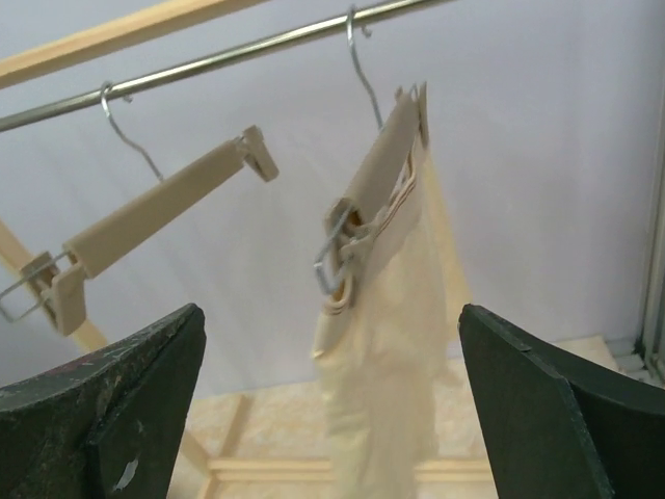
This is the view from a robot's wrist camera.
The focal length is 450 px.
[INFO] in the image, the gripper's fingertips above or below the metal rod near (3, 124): below
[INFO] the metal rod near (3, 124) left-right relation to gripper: left
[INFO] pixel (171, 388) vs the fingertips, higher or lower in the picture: lower
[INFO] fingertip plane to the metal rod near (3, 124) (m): 0.212
